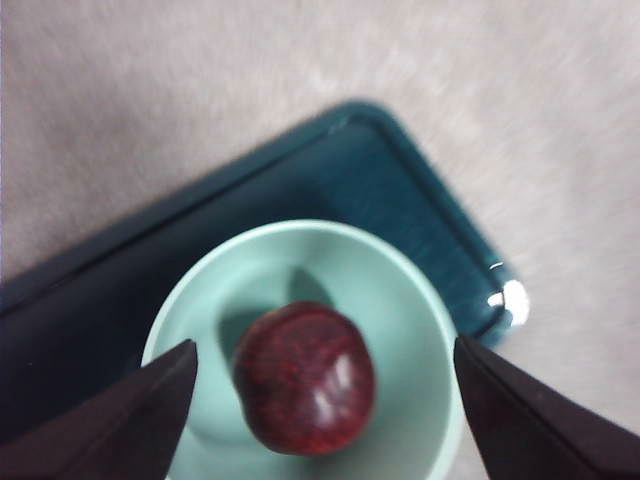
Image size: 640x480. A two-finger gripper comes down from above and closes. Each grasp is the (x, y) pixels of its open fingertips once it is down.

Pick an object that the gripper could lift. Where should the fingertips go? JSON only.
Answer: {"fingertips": [[293, 278], [307, 478]]}

